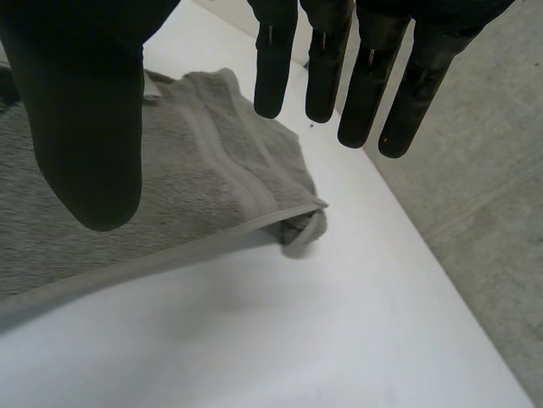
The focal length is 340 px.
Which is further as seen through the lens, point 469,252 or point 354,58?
point 354,58

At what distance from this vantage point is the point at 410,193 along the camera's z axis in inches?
26.75

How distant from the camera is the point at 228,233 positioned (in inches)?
10.38

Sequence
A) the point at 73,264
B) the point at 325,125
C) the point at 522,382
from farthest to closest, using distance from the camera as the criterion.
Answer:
the point at 325,125
the point at 522,382
the point at 73,264

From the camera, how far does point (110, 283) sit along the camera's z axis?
0.21m

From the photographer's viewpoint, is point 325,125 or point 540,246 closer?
point 540,246

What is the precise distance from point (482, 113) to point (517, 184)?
14.2cm

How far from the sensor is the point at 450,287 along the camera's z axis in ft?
1.89

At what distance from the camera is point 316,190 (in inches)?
18.88

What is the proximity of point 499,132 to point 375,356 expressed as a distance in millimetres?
474

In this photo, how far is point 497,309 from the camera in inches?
21.49

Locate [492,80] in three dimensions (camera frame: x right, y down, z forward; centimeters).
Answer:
(40.2, -21.6, 59.3)

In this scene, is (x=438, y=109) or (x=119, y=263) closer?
(x=119, y=263)

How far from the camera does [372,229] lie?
20.24 inches

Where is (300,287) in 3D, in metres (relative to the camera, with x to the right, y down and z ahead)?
(0.031, 0.083, 0.320)

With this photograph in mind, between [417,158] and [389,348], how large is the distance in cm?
44.3

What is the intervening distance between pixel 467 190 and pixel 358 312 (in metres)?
0.39

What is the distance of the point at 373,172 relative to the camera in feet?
2.34

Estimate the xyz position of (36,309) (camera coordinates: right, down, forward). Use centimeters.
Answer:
(-12.5, 5.9, 17.9)

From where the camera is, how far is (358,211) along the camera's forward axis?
20.75 inches

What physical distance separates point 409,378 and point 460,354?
6.32 inches

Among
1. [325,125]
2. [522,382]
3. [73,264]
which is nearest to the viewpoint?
[73,264]

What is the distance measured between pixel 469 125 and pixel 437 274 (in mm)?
279
